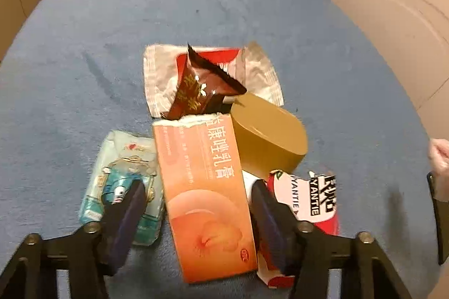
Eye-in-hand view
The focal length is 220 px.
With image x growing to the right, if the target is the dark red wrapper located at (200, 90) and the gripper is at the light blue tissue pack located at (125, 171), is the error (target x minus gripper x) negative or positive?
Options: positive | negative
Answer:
positive
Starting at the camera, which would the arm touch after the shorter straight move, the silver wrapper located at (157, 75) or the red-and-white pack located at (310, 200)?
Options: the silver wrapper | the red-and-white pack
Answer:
the red-and-white pack
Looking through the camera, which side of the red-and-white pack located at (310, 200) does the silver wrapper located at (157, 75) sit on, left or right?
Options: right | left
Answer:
left
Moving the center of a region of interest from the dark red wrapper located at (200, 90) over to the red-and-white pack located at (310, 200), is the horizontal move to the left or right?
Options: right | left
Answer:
right
